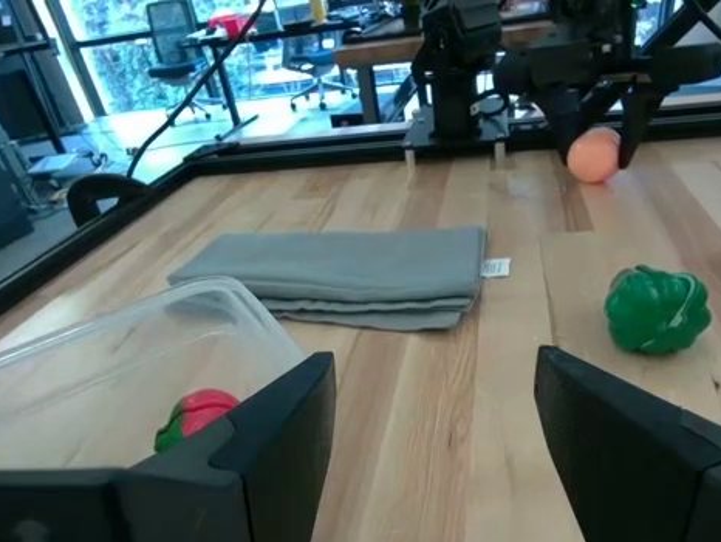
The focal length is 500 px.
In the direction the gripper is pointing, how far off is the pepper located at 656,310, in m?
0.145
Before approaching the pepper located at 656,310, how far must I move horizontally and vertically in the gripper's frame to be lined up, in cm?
right 13.1 / down 4.7
